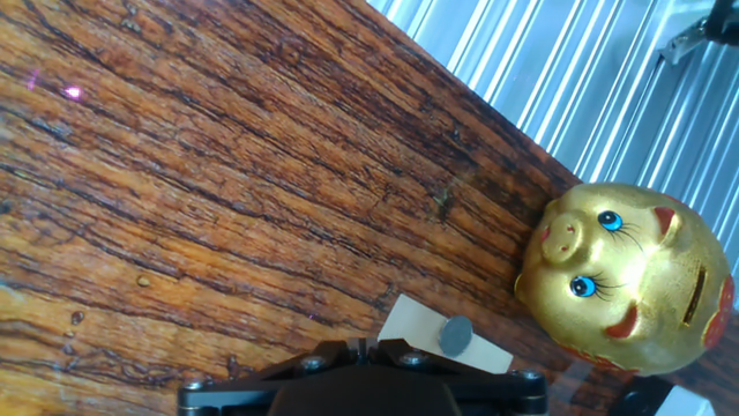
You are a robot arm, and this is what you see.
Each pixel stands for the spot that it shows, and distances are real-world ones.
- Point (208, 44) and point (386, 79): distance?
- 10.8 centimeters
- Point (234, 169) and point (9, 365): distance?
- 13.8 centimeters
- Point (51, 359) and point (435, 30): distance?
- 28.2 centimeters
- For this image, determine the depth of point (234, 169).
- 28.1 centimeters
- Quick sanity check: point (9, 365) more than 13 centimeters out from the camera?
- yes
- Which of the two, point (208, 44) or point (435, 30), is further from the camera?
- point (435, 30)
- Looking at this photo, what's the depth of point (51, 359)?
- 24.9 centimeters
